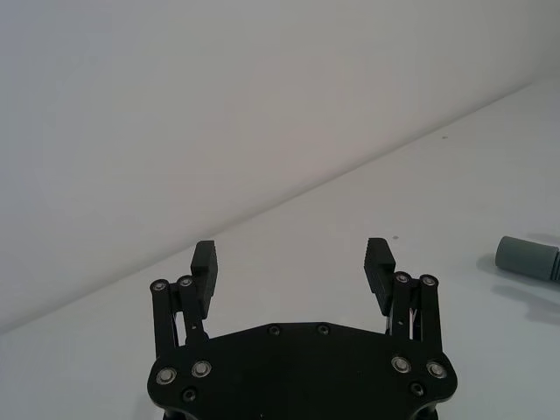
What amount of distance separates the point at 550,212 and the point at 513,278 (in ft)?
0.334

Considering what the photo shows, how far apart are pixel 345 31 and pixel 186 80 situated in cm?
21.3

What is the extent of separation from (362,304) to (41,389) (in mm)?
307

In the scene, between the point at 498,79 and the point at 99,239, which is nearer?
the point at 99,239

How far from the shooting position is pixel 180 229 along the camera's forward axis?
0.449m

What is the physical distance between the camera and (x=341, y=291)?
31.9cm

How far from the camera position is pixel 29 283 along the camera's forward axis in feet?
1.283

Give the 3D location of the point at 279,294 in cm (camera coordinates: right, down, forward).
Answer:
(0.0, 8.0, 33.4)

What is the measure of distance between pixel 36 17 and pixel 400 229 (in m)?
0.403

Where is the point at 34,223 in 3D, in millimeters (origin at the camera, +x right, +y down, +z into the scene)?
(-264, 13, 368)

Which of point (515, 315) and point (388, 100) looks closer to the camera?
point (515, 315)

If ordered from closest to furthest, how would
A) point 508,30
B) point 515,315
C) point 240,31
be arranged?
point 515,315 < point 240,31 < point 508,30

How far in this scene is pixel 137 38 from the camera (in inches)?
13.43

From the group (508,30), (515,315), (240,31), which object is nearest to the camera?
(515,315)

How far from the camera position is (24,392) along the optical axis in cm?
31.9

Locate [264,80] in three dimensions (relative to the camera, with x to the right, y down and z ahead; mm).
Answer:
(-18, -158, 416)

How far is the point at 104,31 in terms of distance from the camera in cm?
32.6

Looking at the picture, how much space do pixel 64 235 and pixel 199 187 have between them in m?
0.161

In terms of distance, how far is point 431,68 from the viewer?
51.9cm

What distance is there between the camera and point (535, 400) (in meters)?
0.213

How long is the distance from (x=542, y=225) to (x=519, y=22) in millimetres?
423

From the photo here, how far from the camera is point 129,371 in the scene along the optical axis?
0.314m
